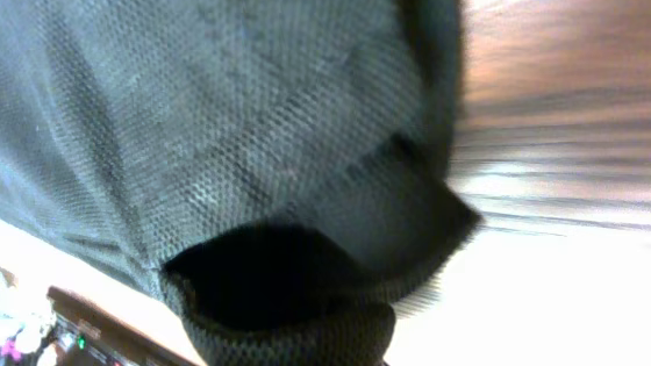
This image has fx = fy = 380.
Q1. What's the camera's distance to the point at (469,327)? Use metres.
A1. around 0.104 m

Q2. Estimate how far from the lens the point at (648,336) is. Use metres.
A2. around 0.077 m

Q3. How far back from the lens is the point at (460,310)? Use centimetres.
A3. around 10.2 cm

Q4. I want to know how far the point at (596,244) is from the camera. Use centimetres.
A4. around 7.0 cm

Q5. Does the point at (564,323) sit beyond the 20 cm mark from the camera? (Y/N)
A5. N

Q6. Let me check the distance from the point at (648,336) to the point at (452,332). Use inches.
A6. around 1.8 in

